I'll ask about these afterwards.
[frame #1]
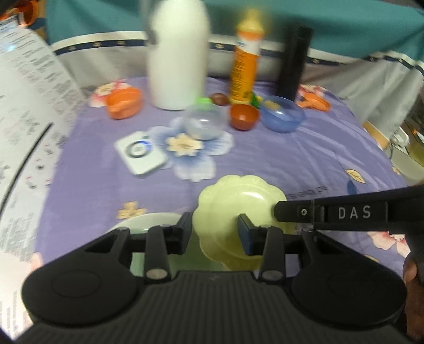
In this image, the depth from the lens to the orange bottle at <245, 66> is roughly thirty-seven centimetres.
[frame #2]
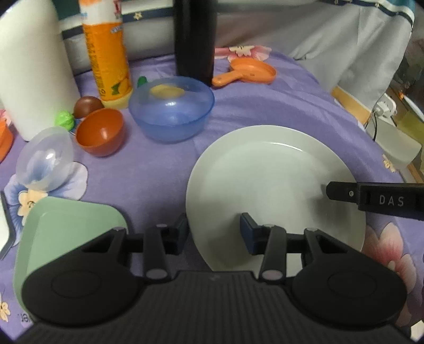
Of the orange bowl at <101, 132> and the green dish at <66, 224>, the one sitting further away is the orange bowl.
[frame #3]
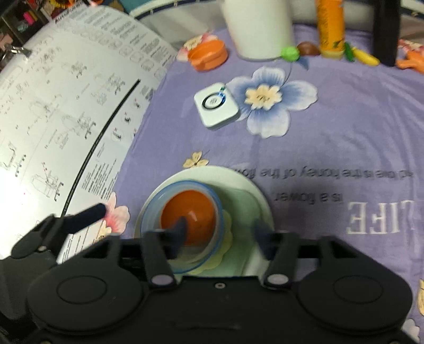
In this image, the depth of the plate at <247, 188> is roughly twenty-three centimetres.
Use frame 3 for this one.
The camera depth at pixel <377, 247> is sixteen centimetres.
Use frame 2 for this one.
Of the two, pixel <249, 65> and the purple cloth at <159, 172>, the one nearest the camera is the purple cloth at <159, 172>.
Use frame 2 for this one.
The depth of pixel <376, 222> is eighteen centimetres.
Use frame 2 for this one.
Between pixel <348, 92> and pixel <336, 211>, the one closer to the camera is pixel <336, 211>.
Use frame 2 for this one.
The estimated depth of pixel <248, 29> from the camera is thirty-three centimetres.
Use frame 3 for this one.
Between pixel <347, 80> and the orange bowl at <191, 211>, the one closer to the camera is the orange bowl at <191, 211>.
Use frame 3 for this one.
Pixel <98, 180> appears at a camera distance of thirty-five centimetres.
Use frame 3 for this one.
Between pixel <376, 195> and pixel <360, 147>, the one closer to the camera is pixel <376, 195>.
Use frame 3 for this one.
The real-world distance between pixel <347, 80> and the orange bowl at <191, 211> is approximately thirty-four centimetres.
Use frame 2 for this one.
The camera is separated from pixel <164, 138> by twenty-one centimetres.
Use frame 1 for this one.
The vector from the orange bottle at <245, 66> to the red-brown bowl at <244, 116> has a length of eleven centimetres.
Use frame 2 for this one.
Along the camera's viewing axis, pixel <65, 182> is nineteen centimetres out.
